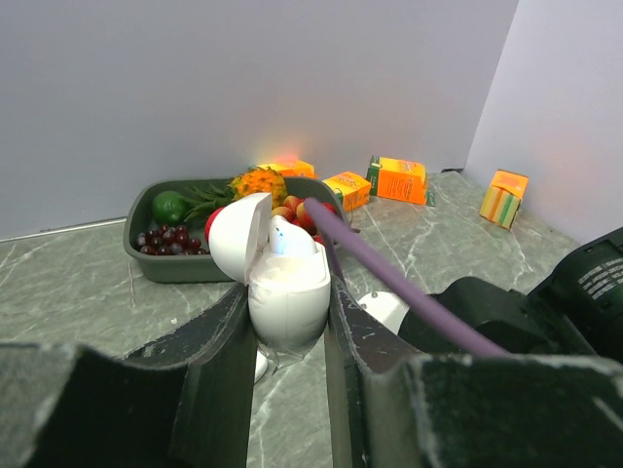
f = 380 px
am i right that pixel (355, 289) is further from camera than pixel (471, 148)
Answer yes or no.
no
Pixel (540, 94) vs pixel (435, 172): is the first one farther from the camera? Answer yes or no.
no
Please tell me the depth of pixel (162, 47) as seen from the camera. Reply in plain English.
Pixel (162, 47) sits 61.2 centimeters from the camera.
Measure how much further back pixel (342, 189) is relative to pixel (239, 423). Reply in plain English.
Along the optical axis, pixel (342, 189) is offset behind pixel (239, 423) by 68.1 centimeters.
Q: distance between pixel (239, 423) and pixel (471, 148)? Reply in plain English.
In the real scene, pixel (239, 423) and pixel (471, 148) are separated by 106.8 centimeters, point to point.
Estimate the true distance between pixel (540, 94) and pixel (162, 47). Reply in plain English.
The segment joining pixel (540, 94) and pixel (162, 47) has a length of 77.2 centimeters.
